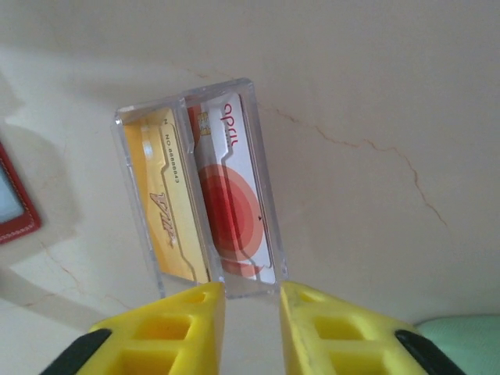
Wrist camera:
Q1. Estimate the camera's range to the card holder at (x=19, y=219).
A1. about 18.9 cm

Q2. Estimate the camera's range to the white credit card at (x=223, y=156).
A2. about 14.9 cm

Q3. To grab the card holder at (x=19, y=219), do I steer left or right?
A3. left

